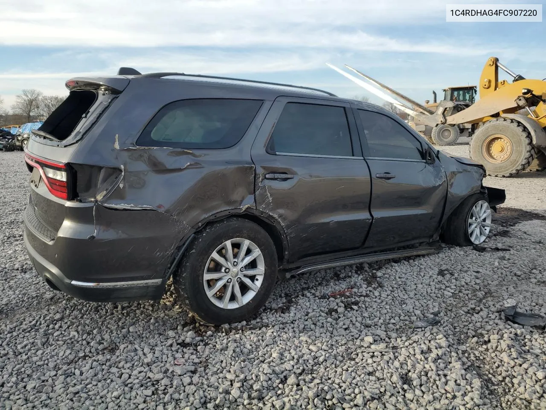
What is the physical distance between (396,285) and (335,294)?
623mm

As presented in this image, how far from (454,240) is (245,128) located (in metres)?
3.01

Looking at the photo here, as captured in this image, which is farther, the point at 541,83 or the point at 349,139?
the point at 541,83

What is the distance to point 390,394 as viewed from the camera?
234 cm

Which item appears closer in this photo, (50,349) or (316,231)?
(50,349)

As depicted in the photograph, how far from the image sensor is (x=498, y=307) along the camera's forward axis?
10.8 feet

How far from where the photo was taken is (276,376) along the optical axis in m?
2.51

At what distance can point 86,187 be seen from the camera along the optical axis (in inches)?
100

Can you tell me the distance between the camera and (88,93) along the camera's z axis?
2.97 meters

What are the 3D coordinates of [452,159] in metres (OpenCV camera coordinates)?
(1.99, -0.50, 4.59)

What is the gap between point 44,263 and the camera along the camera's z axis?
2.74 metres

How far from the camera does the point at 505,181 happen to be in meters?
10.5

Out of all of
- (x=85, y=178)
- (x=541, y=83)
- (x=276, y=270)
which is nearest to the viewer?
(x=85, y=178)

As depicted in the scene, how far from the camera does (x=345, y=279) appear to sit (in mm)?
3906

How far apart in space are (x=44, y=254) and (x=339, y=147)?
2.41 m

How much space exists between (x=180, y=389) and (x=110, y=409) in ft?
1.24

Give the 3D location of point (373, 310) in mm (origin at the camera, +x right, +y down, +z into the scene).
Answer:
(810, 851, 3332)

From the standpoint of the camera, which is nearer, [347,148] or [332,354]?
[332,354]

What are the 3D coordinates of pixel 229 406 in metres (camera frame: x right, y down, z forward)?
(-0.24, 1.10, 2.27)

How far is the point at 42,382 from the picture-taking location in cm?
241

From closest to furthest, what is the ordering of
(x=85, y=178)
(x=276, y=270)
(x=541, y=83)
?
(x=85, y=178) < (x=276, y=270) < (x=541, y=83)

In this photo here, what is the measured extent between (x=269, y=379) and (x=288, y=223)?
3.85 feet

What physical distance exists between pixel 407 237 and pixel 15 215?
5875 mm
